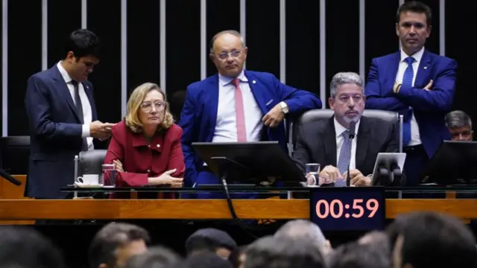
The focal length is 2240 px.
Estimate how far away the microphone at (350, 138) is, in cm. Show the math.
Edge pixels: (352, 120), (347, 186)
Real size across the line of sight ≈ 37.3 cm
Size in pixels = sqrt((352 - 347)^2 + (186 - 120)^2) = 66 px
Depth = focal length * real size / size in pixels = 2240 * 37.3 / 66 = 1265.9 cm
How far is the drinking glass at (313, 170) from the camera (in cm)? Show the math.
Edge pixels: (305, 169), (319, 169)
Real size across the line of sight ≈ 8.1 cm
Size in pixels = 319 - 305 = 14 px
Depth = focal length * real size / size in pixels = 2240 * 8.1 / 14 = 1296.0 cm
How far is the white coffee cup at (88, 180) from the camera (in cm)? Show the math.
Edge pixels: (76, 179), (99, 179)
Real size across the line of sight ≈ 12.7 cm
Size in pixels = 99 - 76 = 23 px
Depth = focal length * real size / size in pixels = 2240 * 12.7 / 23 = 1236.9 cm
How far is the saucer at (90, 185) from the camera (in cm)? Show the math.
Edge pixels: (74, 184), (102, 186)
Real size across the line of sight ≈ 15.1 cm
Size in pixels = sqrt((102 - 74)^2 + (186 - 184)^2) = 28 px
Depth = focal length * real size / size in pixels = 2240 * 15.1 / 28 = 1208.0 cm
